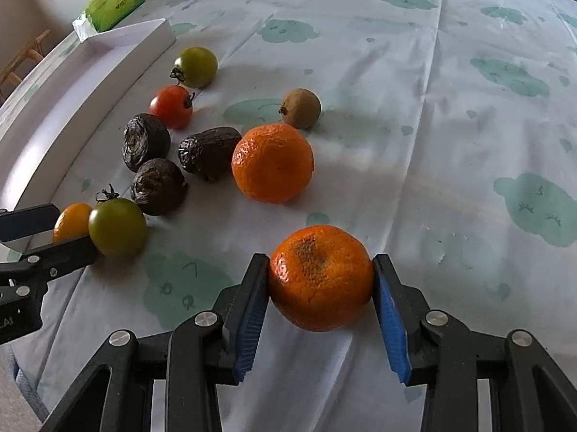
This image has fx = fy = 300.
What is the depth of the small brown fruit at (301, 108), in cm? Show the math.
Physical span ≈ 2.4 cm
Edge pixels: (282, 99), (318, 117)
Span in the image = √((318 - 282)² + (117 - 99)²) = 40 px
Depth = focal length × physical span / span in the image = 300 × 2.4 / 40 = 18.0 cm
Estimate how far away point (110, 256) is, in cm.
13.3
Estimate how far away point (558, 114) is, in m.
0.169
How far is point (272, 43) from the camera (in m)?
0.244
